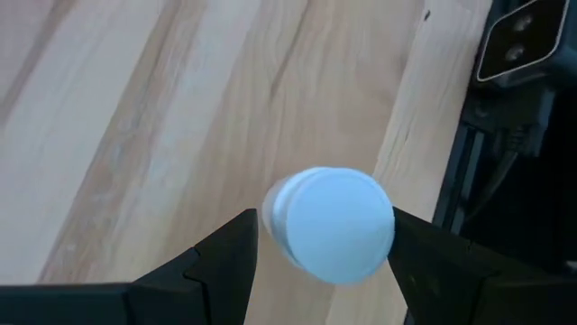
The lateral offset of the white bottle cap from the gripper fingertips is 1 millimetre right.
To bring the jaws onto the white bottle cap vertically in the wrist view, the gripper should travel 13 millimetres up.
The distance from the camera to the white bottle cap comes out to 89 millimetres.
